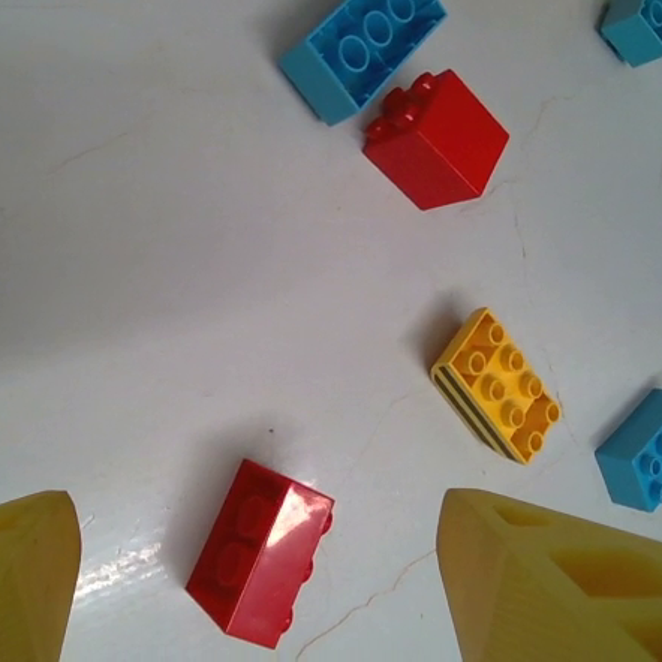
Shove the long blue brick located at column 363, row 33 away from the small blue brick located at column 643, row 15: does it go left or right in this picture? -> left
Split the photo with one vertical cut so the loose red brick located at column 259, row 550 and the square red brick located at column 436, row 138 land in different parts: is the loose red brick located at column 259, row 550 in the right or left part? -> left
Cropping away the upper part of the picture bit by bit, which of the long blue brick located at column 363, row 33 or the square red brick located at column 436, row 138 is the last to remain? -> the square red brick
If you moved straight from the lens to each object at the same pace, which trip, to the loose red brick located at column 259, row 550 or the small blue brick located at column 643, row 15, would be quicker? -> the loose red brick
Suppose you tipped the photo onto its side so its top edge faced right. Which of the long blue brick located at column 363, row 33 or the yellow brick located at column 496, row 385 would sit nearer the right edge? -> the long blue brick
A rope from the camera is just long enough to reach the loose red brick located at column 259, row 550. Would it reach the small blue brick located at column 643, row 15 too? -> no
